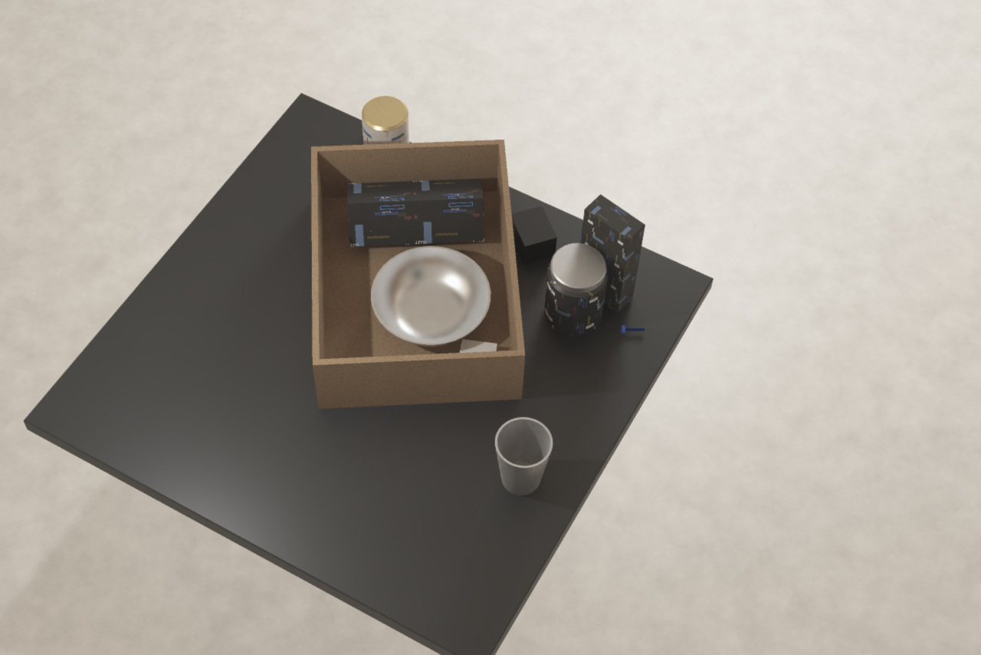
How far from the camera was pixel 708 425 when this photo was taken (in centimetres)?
329.2

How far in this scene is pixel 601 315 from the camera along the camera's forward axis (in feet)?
7.734

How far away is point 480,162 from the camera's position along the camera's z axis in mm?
2446

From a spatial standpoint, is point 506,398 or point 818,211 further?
point 818,211

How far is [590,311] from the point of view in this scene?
7.571 ft

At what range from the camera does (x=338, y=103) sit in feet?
12.362

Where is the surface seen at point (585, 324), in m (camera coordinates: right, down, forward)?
(0.142, -0.005, 2.332)

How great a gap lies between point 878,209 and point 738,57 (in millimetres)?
557

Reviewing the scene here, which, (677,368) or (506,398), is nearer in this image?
(506,398)

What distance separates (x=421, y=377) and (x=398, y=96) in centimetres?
168.7

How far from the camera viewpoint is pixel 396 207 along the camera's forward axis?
2.376 metres

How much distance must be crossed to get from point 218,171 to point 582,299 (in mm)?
1605

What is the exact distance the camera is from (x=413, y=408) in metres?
2.285

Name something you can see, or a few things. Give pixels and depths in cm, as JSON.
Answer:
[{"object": "jar", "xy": [575, 289], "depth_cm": 226.0}, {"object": "box", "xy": [615, 247], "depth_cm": 227.1}]

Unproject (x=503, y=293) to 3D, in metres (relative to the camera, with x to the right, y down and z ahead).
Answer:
(0.021, -0.053, 2.400)

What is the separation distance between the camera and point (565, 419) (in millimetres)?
2281

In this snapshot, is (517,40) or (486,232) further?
(517,40)

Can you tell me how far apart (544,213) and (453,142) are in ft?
0.592
